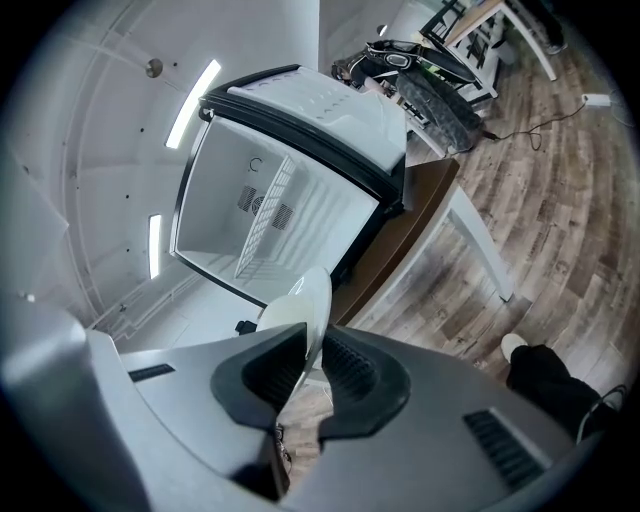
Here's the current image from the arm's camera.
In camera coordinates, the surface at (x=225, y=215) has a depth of 50.7 cm.
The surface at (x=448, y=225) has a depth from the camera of 94.7 cm.
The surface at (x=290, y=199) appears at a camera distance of 50.2 cm.
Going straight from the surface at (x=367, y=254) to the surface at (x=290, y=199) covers 32.5 cm.
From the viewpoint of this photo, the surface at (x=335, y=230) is 49.5 cm away.
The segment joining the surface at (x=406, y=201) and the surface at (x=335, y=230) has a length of 24.7 cm.
